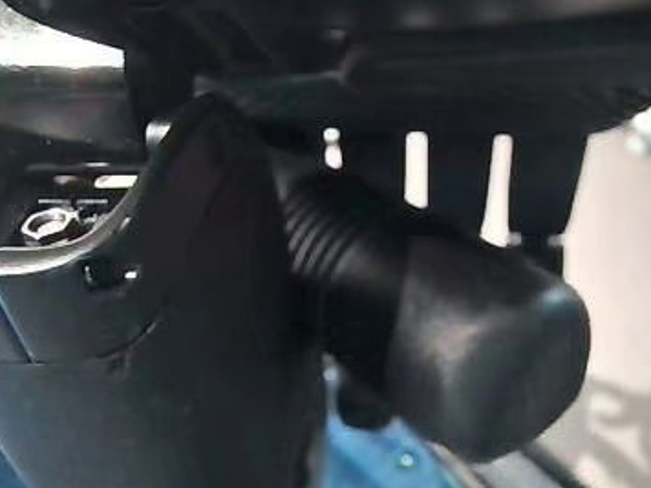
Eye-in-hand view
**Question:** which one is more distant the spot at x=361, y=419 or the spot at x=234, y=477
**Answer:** The spot at x=361, y=419.

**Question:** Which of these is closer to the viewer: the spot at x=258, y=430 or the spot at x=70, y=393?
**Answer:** The spot at x=70, y=393.

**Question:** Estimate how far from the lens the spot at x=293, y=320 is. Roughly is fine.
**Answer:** About 94mm.

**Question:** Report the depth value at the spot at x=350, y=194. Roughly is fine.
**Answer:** About 99mm.

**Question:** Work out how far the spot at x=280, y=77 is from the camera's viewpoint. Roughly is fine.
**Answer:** About 72mm.

